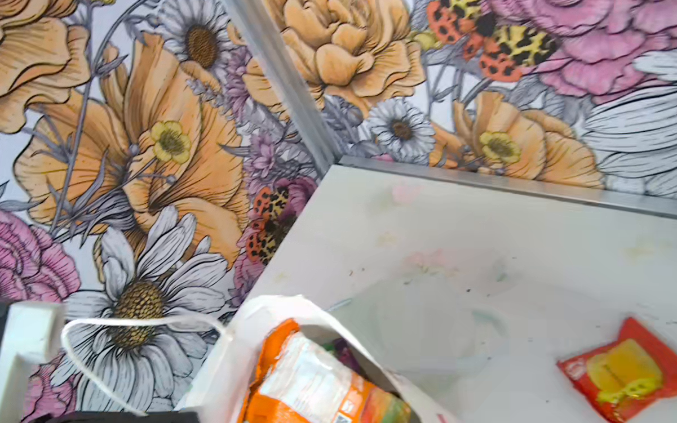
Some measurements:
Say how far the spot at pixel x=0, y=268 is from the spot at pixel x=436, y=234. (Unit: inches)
Somewhere around 22.6 inches.
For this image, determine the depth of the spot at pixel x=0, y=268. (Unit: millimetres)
449 millimetres from the camera.
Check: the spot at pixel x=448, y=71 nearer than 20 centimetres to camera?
No
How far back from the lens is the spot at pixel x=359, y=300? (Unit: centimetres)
Around 57.2 centimetres.
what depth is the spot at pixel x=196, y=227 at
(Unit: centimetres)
The camera is 63.5 centimetres from the spot at pixel x=196, y=227.
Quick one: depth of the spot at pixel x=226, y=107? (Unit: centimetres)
The spot at pixel x=226, y=107 sits about 65.0 centimetres away.
